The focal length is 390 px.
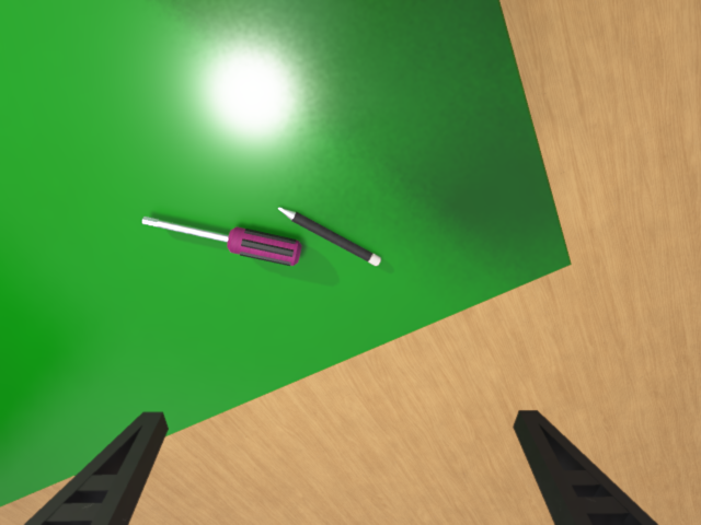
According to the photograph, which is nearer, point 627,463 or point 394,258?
point 394,258

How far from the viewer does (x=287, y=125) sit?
0.251 m

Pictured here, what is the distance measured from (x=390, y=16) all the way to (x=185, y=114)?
0.139m

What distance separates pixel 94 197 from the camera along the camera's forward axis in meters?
0.267

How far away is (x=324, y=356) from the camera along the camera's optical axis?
0.340m

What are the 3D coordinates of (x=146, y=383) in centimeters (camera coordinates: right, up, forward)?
(-18.4, -10.9, 34.6)

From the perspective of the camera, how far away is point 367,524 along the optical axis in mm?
1861

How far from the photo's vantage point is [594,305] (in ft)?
4.333

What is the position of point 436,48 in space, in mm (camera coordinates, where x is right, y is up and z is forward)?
(52, 130, 234)

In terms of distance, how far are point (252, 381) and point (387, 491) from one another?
1702 mm

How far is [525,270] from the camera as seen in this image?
1.012 feet

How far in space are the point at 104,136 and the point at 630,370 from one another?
5.891 ft

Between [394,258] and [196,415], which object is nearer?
[394,258]

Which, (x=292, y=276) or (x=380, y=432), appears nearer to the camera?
(x=292, y=276)

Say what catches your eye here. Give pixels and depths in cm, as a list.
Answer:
- pen (332,236): 28.0 cm
- screwdriver (243,242): 26.6 cm

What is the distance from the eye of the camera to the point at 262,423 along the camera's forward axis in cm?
151.7

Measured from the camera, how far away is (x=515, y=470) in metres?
1.718

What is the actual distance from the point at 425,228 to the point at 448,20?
0.132 m
